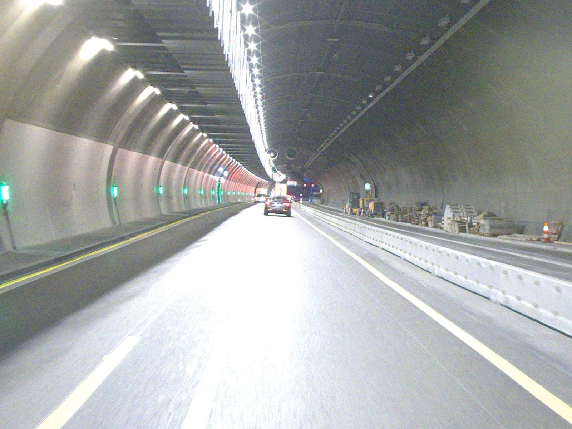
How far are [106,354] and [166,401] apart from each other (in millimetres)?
2620

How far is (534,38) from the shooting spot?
37600 millimetres

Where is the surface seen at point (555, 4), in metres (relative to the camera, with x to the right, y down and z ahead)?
(7.22, -5.61, 32.83)

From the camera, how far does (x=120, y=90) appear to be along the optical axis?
38.3 metres

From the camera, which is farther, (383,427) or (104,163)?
(104,163)

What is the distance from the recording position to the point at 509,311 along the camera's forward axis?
1554 cm

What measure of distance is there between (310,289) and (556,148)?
29335 millimetres

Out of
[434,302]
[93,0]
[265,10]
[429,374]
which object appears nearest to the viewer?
[429,374]

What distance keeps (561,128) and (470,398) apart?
35875 millimetres

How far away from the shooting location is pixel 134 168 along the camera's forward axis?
2008 inches

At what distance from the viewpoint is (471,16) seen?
38.5 m

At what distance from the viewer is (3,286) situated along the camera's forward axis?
19.3 meters

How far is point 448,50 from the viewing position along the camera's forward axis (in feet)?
156

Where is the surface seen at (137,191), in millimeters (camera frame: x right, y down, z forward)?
(-6326, -970, 52054)

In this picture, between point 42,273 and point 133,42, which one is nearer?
point 42,273

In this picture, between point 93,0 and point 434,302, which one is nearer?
point 434,302

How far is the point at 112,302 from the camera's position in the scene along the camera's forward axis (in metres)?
16.7

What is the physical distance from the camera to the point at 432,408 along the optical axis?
8.59 metres

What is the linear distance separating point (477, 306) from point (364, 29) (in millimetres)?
34163

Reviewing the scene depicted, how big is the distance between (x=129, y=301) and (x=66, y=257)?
9496 mm

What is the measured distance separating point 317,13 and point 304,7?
212 centimetres

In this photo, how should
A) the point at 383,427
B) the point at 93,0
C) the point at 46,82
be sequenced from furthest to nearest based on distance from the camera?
the point at 46,82 → the point at 93,0 → the point at 383,427

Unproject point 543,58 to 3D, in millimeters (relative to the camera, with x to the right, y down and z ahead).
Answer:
(8208, -4918, 38925)
